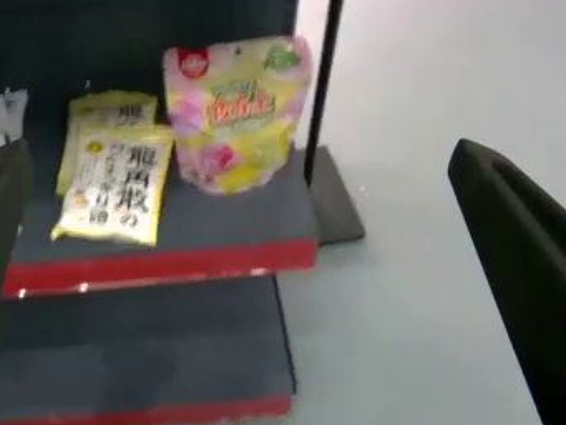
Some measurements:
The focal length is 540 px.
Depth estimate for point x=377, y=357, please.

1178 millimeters.

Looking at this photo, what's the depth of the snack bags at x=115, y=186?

689 millimeters.

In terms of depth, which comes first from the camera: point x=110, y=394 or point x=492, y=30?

Point x=110, y=394.

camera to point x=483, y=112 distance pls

1661 millimeters.

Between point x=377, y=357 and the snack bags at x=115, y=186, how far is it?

715 millimeters.

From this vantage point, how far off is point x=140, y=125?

765 millimeters.

